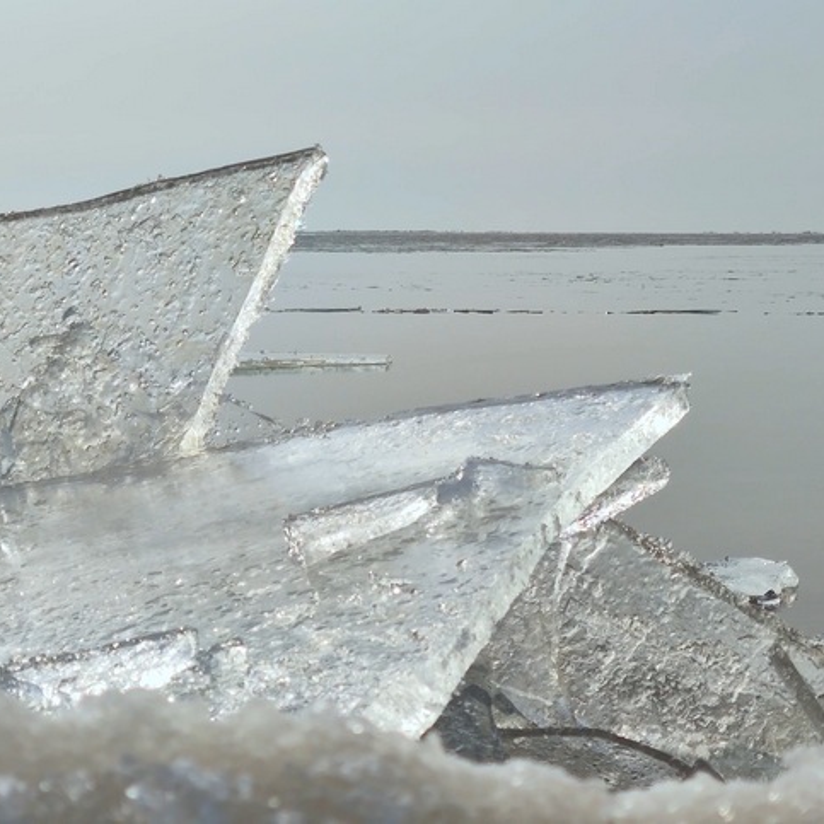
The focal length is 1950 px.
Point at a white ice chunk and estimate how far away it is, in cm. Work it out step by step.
Location: (753, 575)
Opposite edges: (702, 567), (797, 580)
Apparent size = √((797 − 702)² + (580 − 567)²) = 96 px
True size ≈ 12.0 cm
Depth = focal length × true size / apparent size = 1950 × 12.0 / 96 = 243.8 cm
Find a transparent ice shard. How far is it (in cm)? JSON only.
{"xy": [700, 671], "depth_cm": 162.0}
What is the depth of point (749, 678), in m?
1.610
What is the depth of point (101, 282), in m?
1.716
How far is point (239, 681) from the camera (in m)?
1.204
